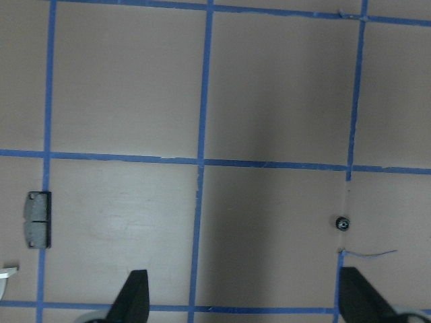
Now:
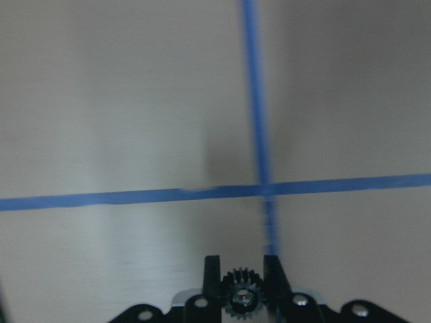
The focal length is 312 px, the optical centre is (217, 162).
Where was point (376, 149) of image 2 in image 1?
[243, 148]
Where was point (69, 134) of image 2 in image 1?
[95, 123]
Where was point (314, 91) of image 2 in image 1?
[215, 117]
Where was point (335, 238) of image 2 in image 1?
[222, 192]
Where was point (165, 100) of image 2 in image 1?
[144, 112]
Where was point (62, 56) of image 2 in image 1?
[99, 86]
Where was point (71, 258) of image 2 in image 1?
[83, 188]
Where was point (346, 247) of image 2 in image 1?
[227, 197]
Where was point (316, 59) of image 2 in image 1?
[216, 102]
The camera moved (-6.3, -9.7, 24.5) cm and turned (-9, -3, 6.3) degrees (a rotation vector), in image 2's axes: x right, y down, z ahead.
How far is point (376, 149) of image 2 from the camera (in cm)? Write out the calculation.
Match in image 1: (243, 148)
Lens distortion: small
With the camera's turn undone = (243, 148) rotated by (9, 3, -6.3) degrees = (256, 94)
Disparity in x = 256 - 376 = -120 px
Pixels from centre = 256 - 217 = 39 px
Depth = (focal length · move right - pixels from centre · move ahead) / disparity = (312 · (-6.3) - 39 · 24.5) / (-120) = (-1965.6 - 955.5) / (-120) = -2921.1 / (-120) = 24.3 cm
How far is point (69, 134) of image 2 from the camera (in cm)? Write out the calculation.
Match in image 1: (95, 123)
Lens distortion: small
With the camera's turn undone = (95, 123) rotated by (9, 3, -6.3) degrees = (104, 86)
Disparity in y = 86 - 134 = -48 px
Pixels from centre = 86 - 162 = -76 px
Depth = (focal length · move down - pixels from centre · move ahead) / disparity = (312 · (-9.7) - (-76) · 24.5) / (-48) = (-3026.4 - (-1862)) / (-48) = -1164.4 / (-48) = 24.3 cm
